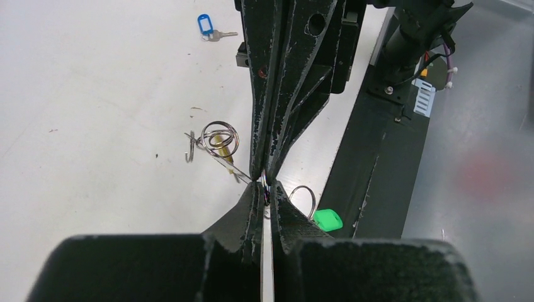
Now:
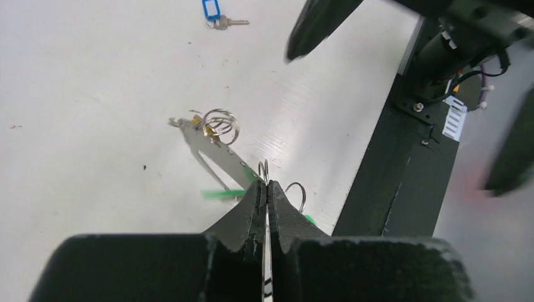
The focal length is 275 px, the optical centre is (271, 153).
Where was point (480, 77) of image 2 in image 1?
[445, 60]
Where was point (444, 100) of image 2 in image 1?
[414, 83]
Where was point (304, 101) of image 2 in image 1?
hidden
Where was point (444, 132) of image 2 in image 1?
[415, 110]
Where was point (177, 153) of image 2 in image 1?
[183, 143]
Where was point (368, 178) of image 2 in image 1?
[348, 153]
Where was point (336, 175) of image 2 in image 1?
[320, 152]
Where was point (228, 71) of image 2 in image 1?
[222, 74]
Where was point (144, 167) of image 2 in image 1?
[156, 155]
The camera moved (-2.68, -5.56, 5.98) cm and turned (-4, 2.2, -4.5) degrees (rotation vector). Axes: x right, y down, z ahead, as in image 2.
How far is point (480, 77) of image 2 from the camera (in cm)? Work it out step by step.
In image 1: (445, 60)
Lens distortion: small
With the camera's turn undone = (445, 60) rotated by (4, -2.2, 4.5) degrees = (442, 54)
Parallax in x = 442 − 480 = -38 px
Pixels from centre = 442 − 271 = 171 px
Depth = (focal length × move right − pixels from centre × move ahead) ÷ parallax = (275 × (-2.68) − 171 × 5.98) ÷ (-38) = (-737 − 1022.58) ÷ (-38) = -1759.58 ÷ (-38) = 46.3 cm
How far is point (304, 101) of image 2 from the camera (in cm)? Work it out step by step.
In image 1: hidden, so can't triangulate
Estimated depth ≈ 39.3 cm
